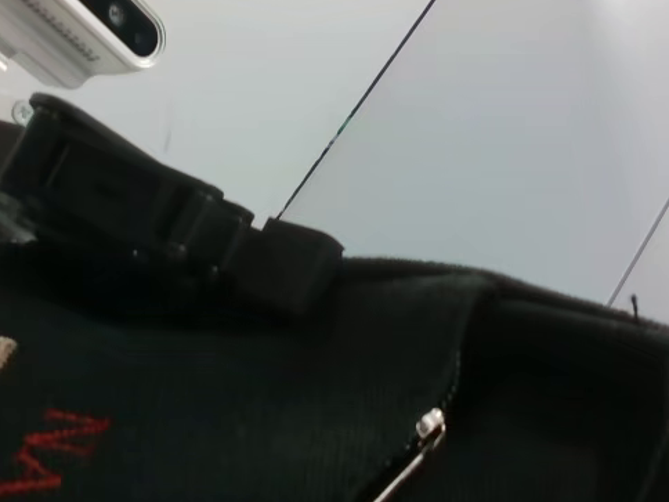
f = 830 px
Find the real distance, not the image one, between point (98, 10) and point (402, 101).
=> roughly 60.2 cm
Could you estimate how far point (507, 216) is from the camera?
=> roughly 75.2 cm
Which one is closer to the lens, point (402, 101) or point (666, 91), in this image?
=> point (666, 91)
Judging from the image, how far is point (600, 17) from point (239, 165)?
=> roughly 37.6 cm
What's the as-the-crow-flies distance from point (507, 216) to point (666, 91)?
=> roughly 17.3 cm
